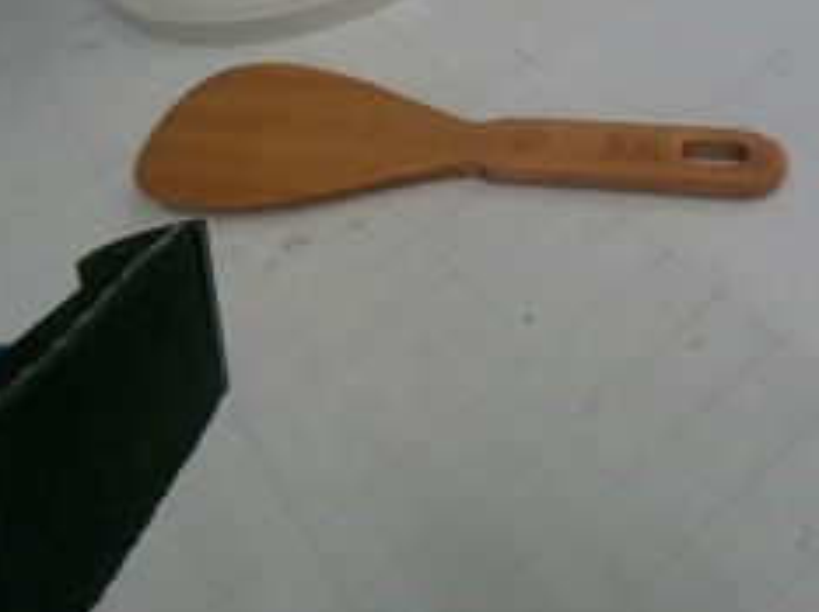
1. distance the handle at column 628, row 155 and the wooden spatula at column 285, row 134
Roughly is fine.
122 mm.
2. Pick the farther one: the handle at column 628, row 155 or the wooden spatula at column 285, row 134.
The wooden spatula.
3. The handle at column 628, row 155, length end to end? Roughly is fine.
90 mm.
